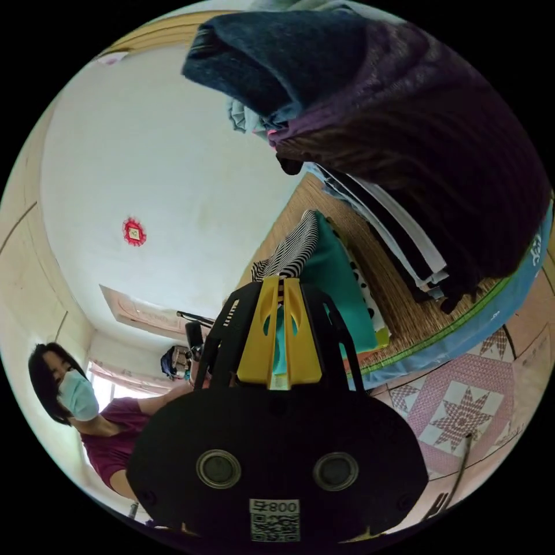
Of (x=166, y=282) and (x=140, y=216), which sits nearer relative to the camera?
(x=140, y=216)

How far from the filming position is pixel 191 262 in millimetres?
1542

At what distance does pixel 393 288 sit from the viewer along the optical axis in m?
0.360

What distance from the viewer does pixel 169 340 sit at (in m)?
2.901

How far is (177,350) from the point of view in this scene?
2.945 m

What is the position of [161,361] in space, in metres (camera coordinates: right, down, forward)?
(-2.650, 1.783, 2.823)

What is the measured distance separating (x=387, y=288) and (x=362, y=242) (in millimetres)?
188

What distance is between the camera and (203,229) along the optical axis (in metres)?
1.291

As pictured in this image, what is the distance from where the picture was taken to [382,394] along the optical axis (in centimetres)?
73.9

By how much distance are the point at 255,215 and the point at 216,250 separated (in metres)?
0.515

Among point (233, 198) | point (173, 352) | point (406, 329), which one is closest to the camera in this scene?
point (406, 329)

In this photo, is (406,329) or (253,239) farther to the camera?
(253,239)

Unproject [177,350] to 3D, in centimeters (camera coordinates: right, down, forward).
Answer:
(-222.1, 148.5, 293.8)

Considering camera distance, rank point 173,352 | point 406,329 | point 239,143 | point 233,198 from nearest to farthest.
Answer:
point 406,329 < point 239,143 < point 233,198 < point 173,352

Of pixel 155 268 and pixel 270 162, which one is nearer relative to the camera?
pixel 270 162

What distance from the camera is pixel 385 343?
301 millimetres

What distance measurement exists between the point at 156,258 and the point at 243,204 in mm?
1142

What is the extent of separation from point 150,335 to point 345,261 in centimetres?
395.3

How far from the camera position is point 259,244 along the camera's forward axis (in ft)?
4.831

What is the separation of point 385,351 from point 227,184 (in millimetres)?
1308

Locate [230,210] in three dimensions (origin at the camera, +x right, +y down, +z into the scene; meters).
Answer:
(-0.389, -0.577, 1.202)

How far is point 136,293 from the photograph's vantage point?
5.993 feet

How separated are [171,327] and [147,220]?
7.715ft
